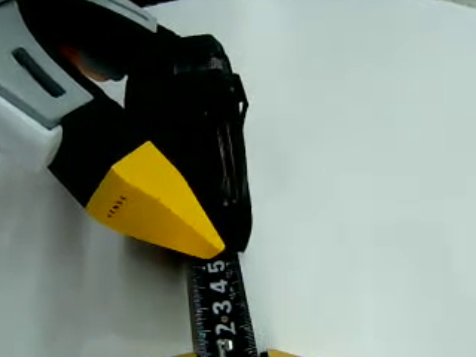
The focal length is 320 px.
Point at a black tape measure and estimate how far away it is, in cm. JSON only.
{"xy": [226, 350], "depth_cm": 10.7}
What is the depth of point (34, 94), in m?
0.095
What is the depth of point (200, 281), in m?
0.121
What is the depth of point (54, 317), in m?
0.140
